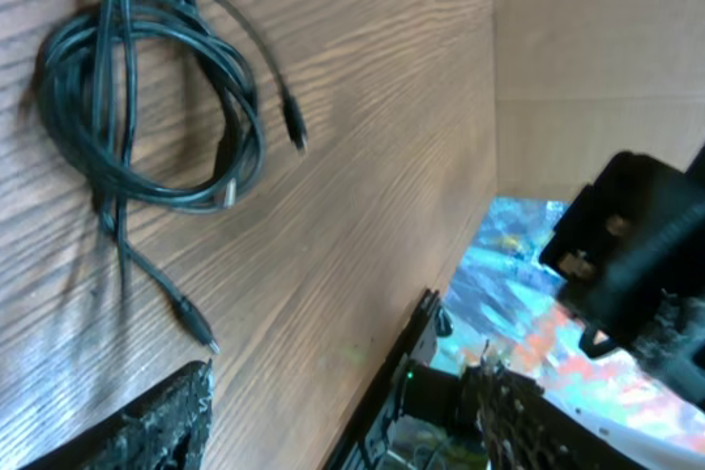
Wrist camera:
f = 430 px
### For a student exercise: find the displacement, in the gripper frame, from the fingertips to the small black plug at pixel (297, 131). Use centimetres. No need to be exact. Use a full sentence.
In the tool frame, the small black plug at pixel (297, 131) is offset from the fingertips by 4 cm left, 0 cm up and 25 cm forward.

